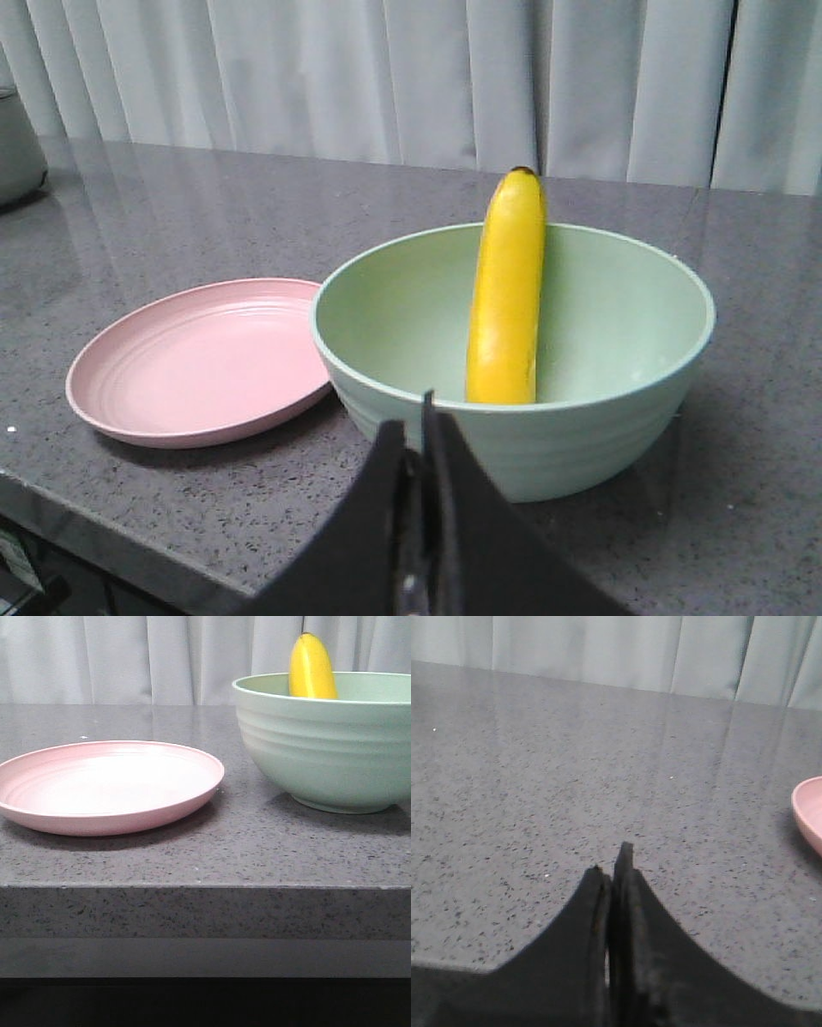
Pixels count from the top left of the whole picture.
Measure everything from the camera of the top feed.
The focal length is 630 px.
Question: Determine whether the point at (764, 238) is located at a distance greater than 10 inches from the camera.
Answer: yes

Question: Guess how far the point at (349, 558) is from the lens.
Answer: Estimated at 0.072 meters.

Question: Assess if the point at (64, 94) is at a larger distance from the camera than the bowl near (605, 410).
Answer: yes

